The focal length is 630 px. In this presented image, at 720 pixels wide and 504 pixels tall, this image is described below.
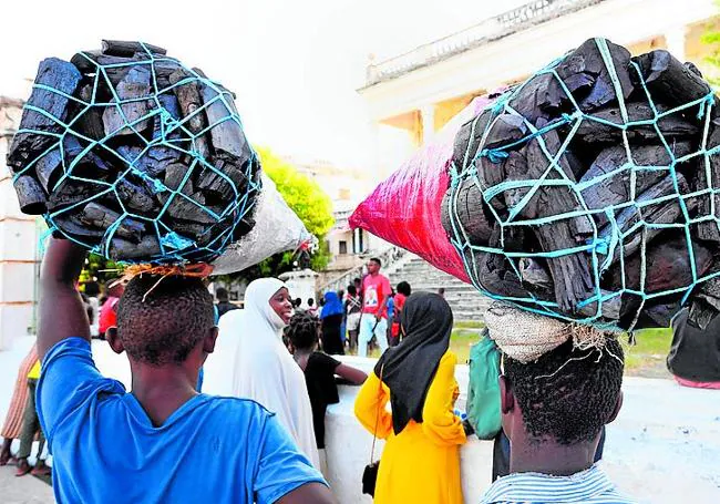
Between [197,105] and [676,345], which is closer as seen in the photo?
[197,105]

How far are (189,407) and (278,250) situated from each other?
1.94 feet

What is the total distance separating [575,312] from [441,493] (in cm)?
216

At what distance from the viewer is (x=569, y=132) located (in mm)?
1191

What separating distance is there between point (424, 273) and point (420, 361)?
1715 cm

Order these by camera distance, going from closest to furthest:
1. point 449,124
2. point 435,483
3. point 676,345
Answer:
point 449,124, point 435,483, point 676,345

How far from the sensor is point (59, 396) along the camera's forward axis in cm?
172

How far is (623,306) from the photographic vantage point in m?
1.20

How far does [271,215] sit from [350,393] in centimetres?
261

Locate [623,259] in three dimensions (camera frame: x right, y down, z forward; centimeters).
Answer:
(49, 1, 116)

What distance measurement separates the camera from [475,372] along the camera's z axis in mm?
2744

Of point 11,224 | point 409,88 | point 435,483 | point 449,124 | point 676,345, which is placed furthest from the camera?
point 409,88

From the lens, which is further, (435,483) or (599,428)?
(435,483)

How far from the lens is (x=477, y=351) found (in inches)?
106

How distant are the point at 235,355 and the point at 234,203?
230 cm

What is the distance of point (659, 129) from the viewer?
3.95 feet

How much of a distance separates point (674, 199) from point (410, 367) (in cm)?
207

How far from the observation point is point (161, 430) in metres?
1.60

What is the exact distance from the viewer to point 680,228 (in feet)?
3.92

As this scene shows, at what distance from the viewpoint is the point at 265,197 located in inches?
70.4

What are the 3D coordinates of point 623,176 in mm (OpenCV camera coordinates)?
(491, -141, 1176)

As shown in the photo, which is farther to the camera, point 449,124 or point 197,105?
point 449,124

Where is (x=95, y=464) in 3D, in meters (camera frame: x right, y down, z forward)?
(-0.66, 0.53, 1.56)
